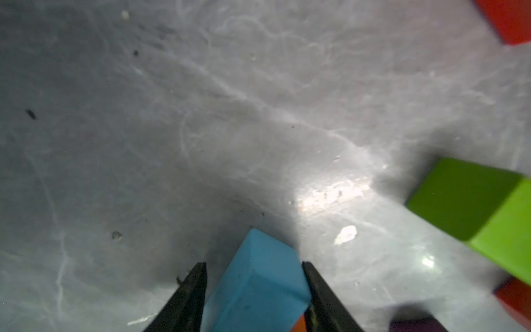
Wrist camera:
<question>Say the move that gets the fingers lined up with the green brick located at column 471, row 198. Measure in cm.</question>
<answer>right by 8.3 cm; up by 4.4 cm</answer>
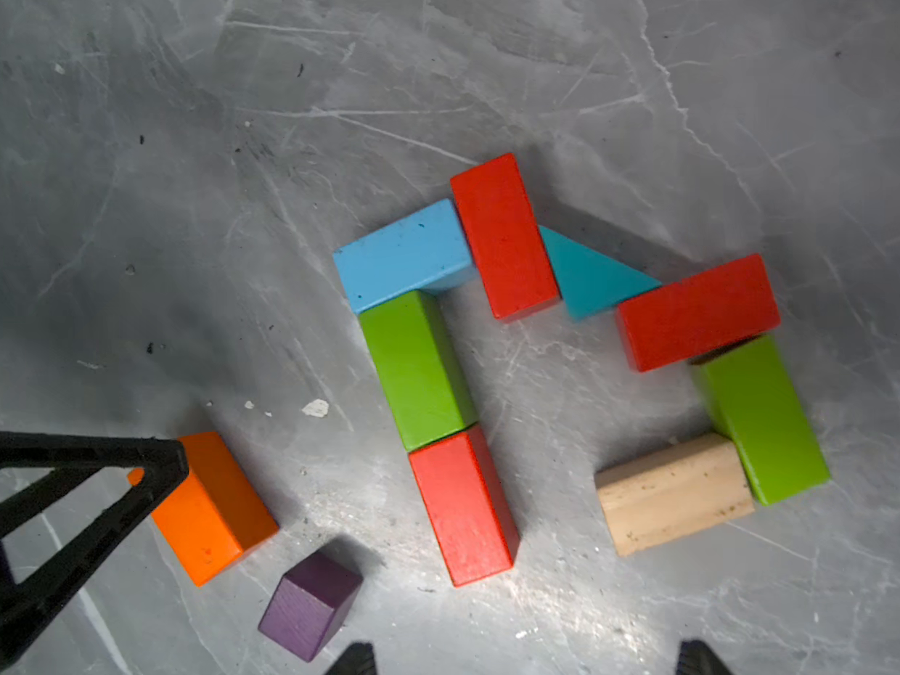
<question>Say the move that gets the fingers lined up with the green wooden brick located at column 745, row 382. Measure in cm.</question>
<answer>right by 9.6 cm; up by 0.4 cm</answer>
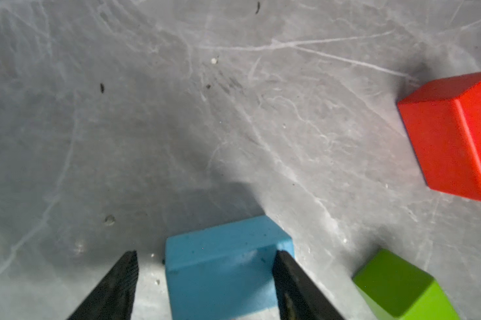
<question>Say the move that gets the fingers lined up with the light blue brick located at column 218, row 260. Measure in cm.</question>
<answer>right by 0.2 cm; up by 0.5 cm</answer>
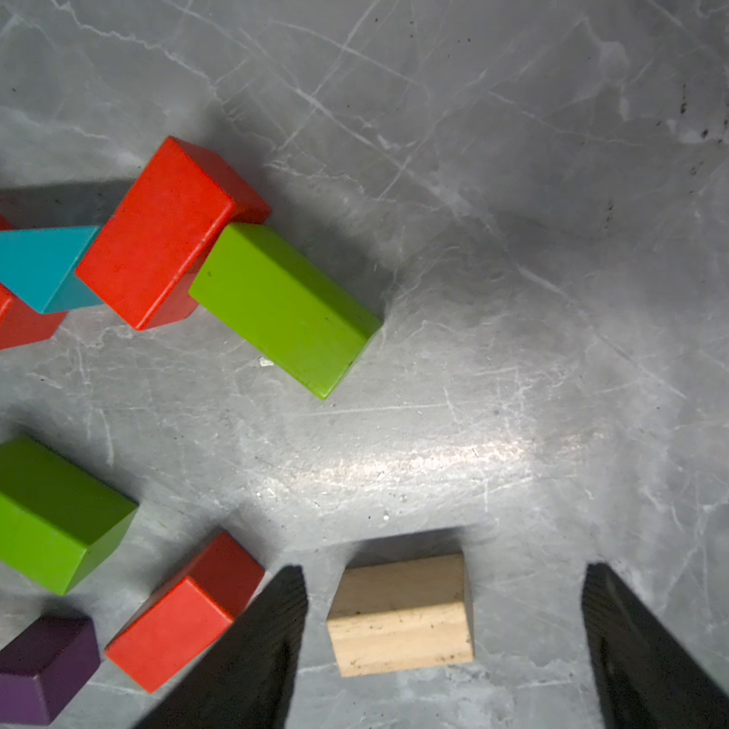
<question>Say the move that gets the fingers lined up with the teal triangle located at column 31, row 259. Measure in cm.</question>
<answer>left by 14.1 cm; up by 5.2 cm</answer>
